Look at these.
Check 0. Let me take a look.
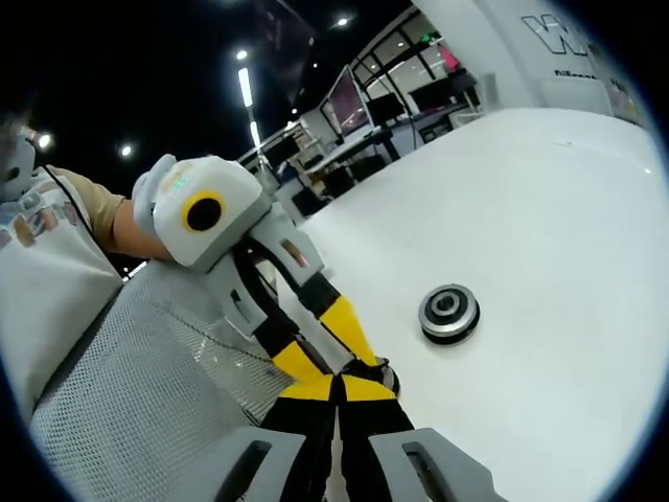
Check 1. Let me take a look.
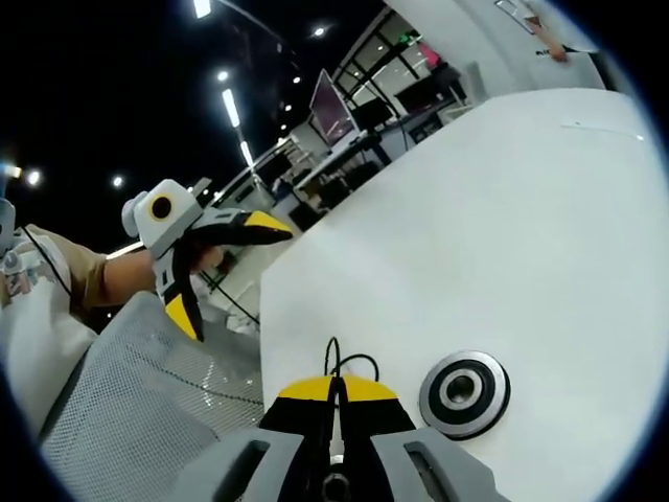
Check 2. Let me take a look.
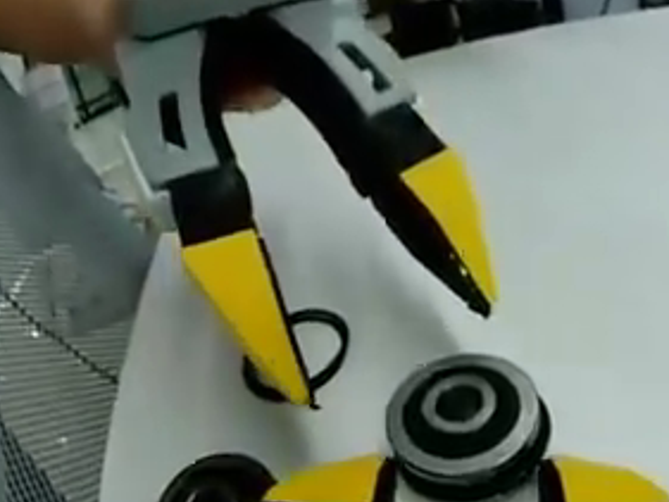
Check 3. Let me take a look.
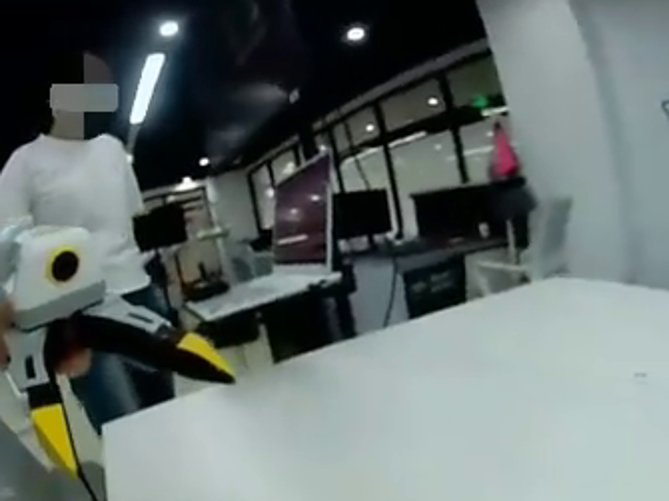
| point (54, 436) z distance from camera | 19.3 cm. |
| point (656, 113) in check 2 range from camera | 27.0 cm. |
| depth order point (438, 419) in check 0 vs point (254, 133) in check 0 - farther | Point (254, 133) in check 0. |
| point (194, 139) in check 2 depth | 14.0 cm. |
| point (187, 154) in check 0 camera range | 271.1 cm. |
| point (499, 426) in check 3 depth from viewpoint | 36.5 cm. |
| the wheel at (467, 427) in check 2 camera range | 11.6 cm. |
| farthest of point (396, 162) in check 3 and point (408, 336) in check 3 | Point (396, 162) in check 3. |
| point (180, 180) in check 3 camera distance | 423.7 cm. |
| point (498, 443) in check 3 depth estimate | 33.4 cm. |
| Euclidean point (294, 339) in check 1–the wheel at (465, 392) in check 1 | 18.0 cm. |
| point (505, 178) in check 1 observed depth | 18.3 cm. |
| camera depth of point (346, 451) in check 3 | 36.4 cm. |
